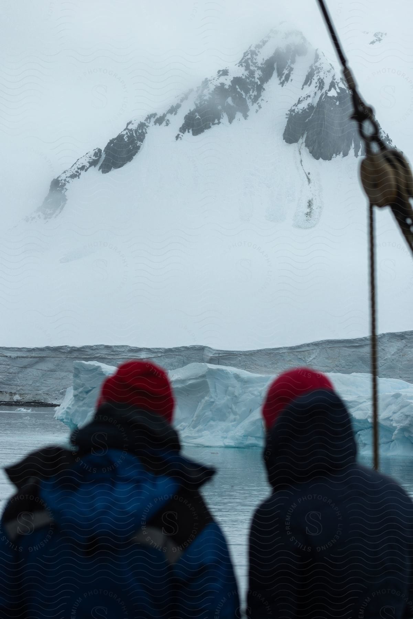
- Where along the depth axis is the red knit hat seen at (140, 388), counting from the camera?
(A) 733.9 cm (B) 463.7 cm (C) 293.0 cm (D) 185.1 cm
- (C) 293.0 cm
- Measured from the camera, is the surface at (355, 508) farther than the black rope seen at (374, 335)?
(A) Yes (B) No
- (B) No
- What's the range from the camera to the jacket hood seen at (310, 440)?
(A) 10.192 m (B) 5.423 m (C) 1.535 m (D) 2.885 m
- (D) 2.885 m
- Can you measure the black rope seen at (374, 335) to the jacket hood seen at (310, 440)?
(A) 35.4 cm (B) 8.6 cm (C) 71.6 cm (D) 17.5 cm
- (C) 71.6 cm
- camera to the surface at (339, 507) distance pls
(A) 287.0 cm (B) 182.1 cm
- (A) 287.0 cm
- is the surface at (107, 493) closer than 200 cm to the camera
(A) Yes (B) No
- (B) No
